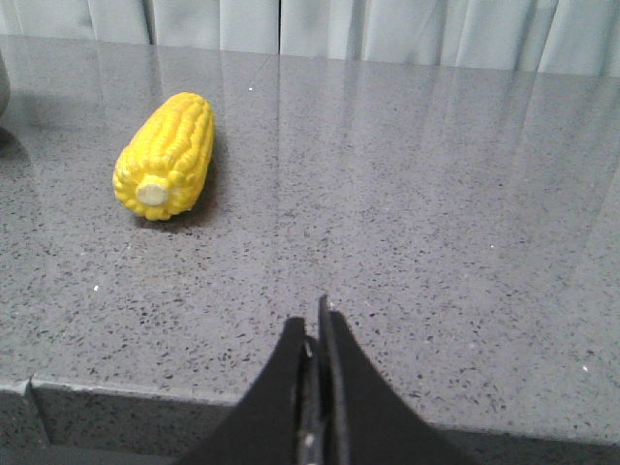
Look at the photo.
Question: Along the gripper's pointing direction, how far is the fingertip plane from the corn at column 160, row 171 in meters?
Answer: roughly 0.161 m

Question: How far do the fingertips need to slide left or right to match up with the corn at column 160, row 171 in meters?
Answer: 0.086 m left

